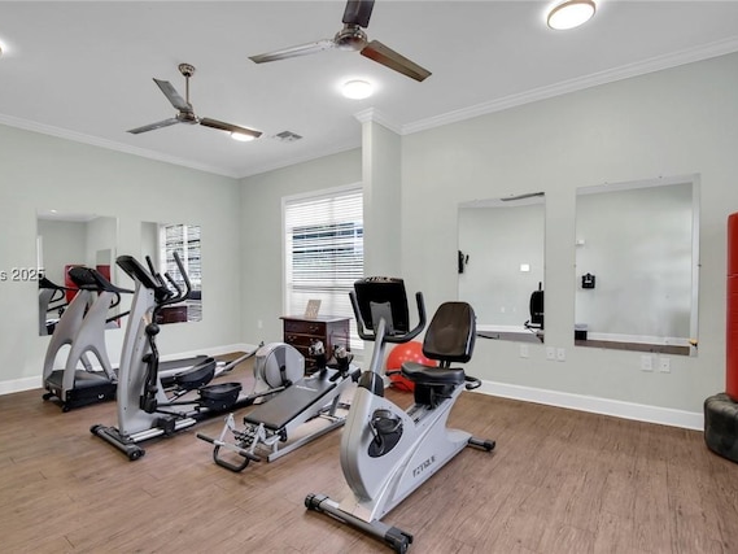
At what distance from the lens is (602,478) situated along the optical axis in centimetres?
243

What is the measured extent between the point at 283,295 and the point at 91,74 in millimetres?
3541

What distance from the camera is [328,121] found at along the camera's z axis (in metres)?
4.46

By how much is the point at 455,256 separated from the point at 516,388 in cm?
152

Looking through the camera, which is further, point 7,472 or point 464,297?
point 464,297

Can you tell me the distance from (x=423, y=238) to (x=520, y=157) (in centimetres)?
133

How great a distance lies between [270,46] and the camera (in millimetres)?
2982

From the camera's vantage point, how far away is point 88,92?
3613 millimetres

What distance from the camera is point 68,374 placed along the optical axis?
361 centimetres

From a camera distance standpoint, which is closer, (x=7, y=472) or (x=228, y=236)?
(x=7, y=472)

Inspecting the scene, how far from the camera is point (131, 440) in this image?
9.18ft

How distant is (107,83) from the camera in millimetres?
3455

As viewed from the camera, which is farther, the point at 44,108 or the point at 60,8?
the point at 44,108

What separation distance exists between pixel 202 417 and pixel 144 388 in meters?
0.63

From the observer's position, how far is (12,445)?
2.86 metres

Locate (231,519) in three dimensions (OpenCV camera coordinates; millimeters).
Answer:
(-726, 1276, 2004)

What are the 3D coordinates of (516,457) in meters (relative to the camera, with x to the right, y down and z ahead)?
(1.03, 1.26, 2.71)

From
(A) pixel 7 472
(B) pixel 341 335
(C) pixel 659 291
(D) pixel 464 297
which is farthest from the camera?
(B) pixel 341 335

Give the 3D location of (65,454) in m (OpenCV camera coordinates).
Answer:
(-2.19, 1.28, 2.72)

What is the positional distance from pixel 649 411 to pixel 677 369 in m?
0.43

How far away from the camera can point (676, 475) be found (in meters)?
2.46

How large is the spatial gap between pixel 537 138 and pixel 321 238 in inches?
120

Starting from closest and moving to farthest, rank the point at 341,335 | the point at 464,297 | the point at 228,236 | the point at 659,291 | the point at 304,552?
the point at 304,552, the point at 659,291, the point at 464,297, the point at 341,335, the point at 228,236
